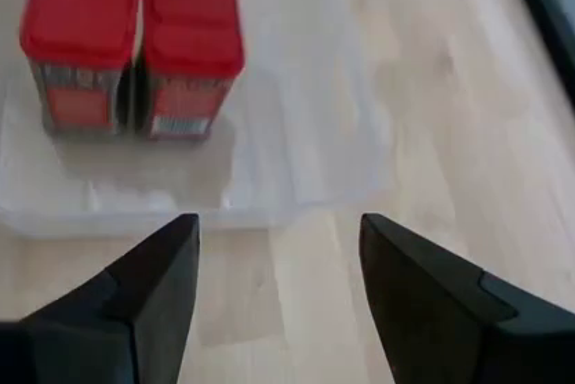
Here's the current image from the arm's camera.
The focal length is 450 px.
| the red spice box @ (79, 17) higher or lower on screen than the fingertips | Higher. |
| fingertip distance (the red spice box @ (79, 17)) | 13.8 cm. |
